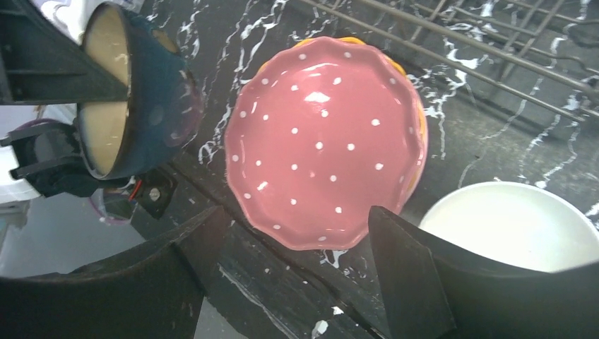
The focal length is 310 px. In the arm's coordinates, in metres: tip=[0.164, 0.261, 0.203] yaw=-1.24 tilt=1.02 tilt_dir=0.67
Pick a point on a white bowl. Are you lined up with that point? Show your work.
White bowl: at (506, 220)
Where the gripper would land if it went straight down: (382, 200)
Gap right in the image: about 0.100 m
Gap up in the image: about -0.011 m
Image right, in the arm's axes = (cos(yaw), sin(yaw)) = (cos(-1.24), sin(-1.24)) = (0.325, -0.946)
Image up, in the arm's axes = (-sin(yaw), cos(yaw)) = (0.946, 0.325)
Move = gap right * image right + gap up * image up = 0.100 * (0.325, -0.946) + (-0.011) * (0.946, 0.325) = (0.022, -0.098) m
New position = tip + move = (0.164, 0.261) + (0.022, -0.098) = (0.186, 0.163) m
Distance to move = sqrt(0.022^2 + (-0.098)^2) = 0.100 m
Lined up (within 0.02 m)? 0.100 >= 0.02, so no
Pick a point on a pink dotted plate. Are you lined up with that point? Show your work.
Pink dotted plate: at (325, 144)
Where the gripper would land if it went straight down: (382, 200)
Gap right in the image: about -0.041 m
Gap up in the image: about 0.054 m
Image right, in the arm's axes = (cos(yaw), sin(yaw)) = (cos(-1.24), sin(-1.24)) = (0.325, -0.946)
Image up, in the arm's axes = (-sin(yaw), cos(yaw)) = (0.946, 0.325)
Move = gap right * image right + gap up * image up = -0.041 * (0.325, -0.946) + 0.054 * (0.946, 0.325) = (0.038, 0.056) m
New position = tip + move = (0.164, 0.261) + (0.038, 0.056) = (0.202, 0.317) m
Distance to move = sqrt(0.038^2 + 0.056^2) = 0.068 m
Lined up (within 0.02 m)? 0.068 >= 0.02, so no
